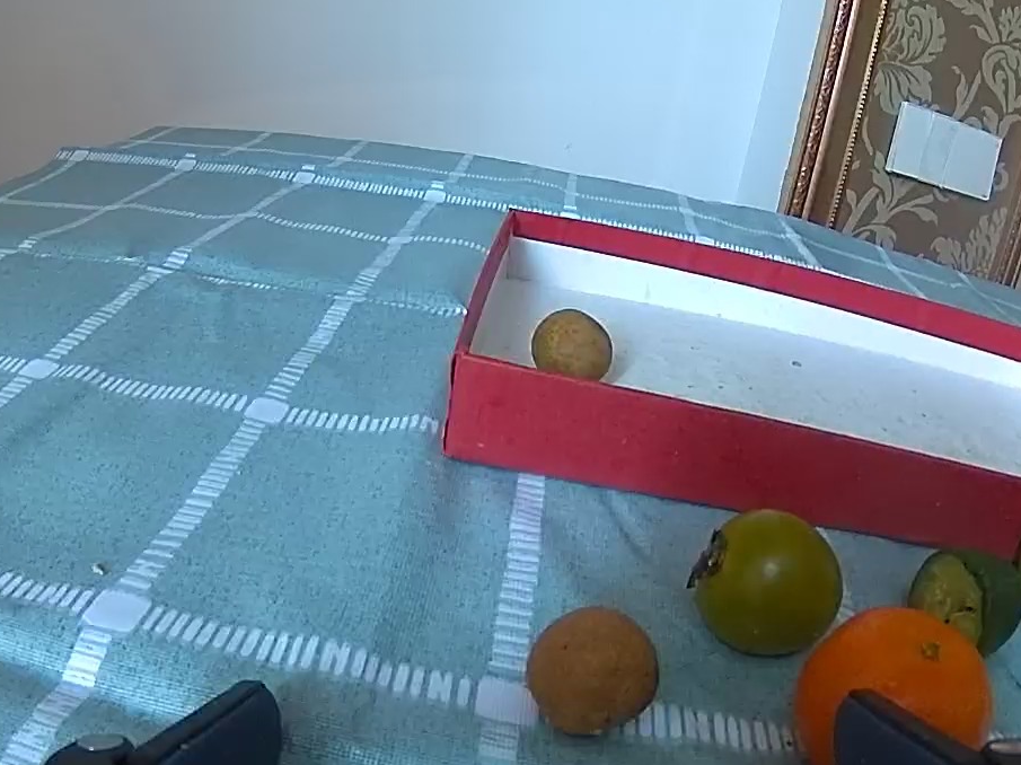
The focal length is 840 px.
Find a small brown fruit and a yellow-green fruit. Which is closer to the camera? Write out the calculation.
Small brown fruit: pixel (590, 670), depth ≈ 16.2 cm
Yellow-green fruit: pixel (765, 578), depth ≈ 18.9 cm
Comparison: 16.2 < 18.9
Closer: small brown fruit
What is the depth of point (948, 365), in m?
0.42
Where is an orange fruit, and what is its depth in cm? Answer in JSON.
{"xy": [904, 654], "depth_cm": 15.9}
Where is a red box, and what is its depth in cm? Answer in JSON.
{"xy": [835, 399], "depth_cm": 35.0}
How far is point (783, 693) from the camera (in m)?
0.19
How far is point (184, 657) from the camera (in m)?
0.17
